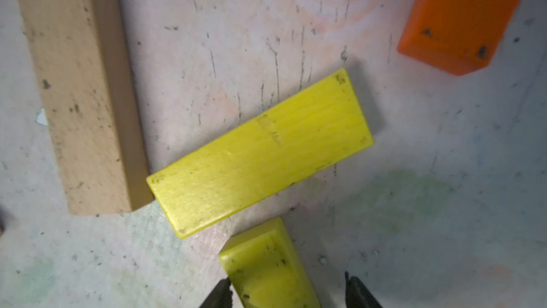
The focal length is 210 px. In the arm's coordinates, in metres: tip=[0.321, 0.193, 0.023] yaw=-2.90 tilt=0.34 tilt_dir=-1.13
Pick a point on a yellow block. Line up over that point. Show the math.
Yellow block: pixel (267, 265)
Where the gripper would land: (285, 287)
Error right in the image: about -0.007 m
Error up in the image: about 0.014 m
Image right, in the arm's axes = (cos(yaw), sin(yaw)) = (cos(-2.90), sin(-2.90)) = (-0.971, -0.239)
Image up, in the arm's axes = (-sin(yaw), cos(yaw)) = (0.239, -0.971)
Move = error right * image right + error up * image up = -0.007 * (-0.971, -0.239) + 0.014 * (0.239, -0.971) = (0.010, -0.012) m
Target = tip + move = (0.321, 0.193) + (0.010, -0.012) = (0.331, 0.181) m
Distance to move = sqrt(0.010^2 + (-0.012)^2) = 0.016 m
Lined up before the move (within 0.02 m)? 0.016 < 0.02, so yes
